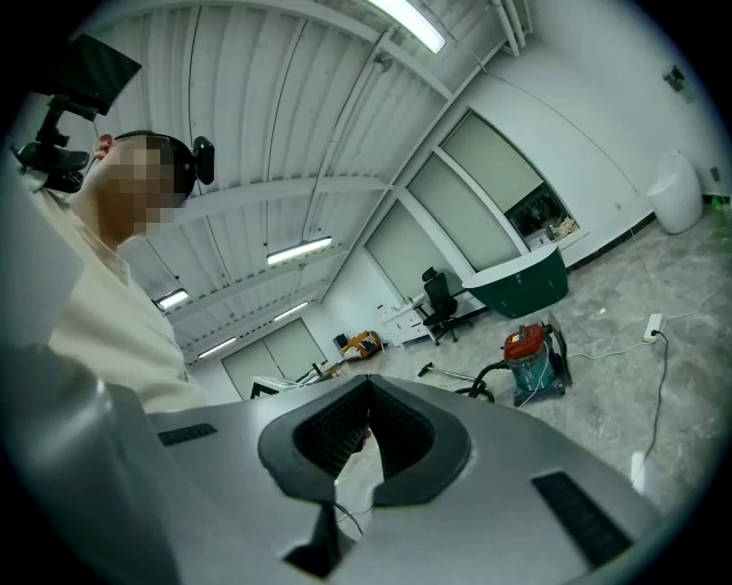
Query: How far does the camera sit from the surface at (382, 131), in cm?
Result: 182.2
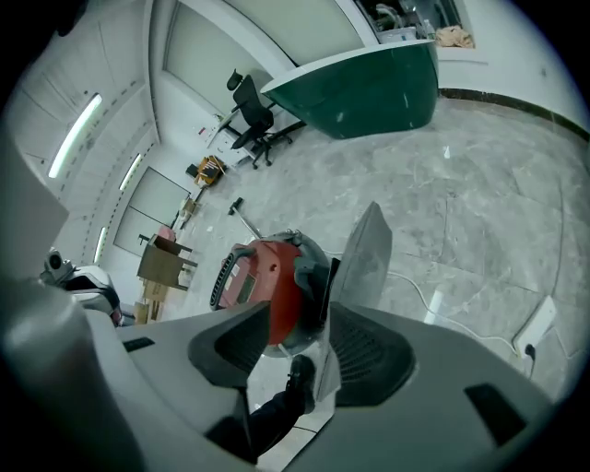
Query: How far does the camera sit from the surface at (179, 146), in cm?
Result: 327.9
